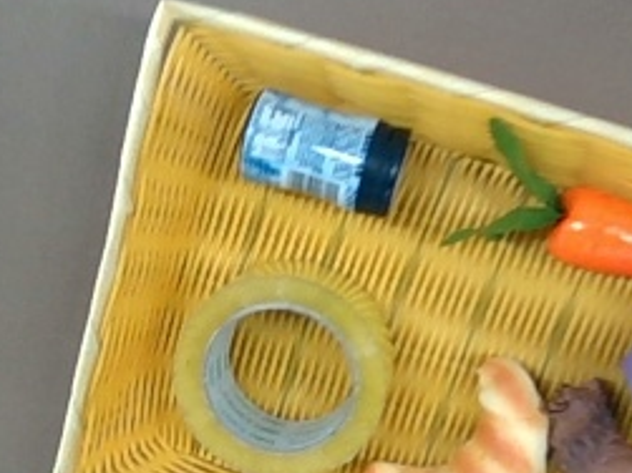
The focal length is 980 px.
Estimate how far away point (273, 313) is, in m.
0.55
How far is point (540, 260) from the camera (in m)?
0.53
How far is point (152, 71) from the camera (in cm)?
46.2
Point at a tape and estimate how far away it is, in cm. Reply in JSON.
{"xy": [265, 446], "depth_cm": 51.8}
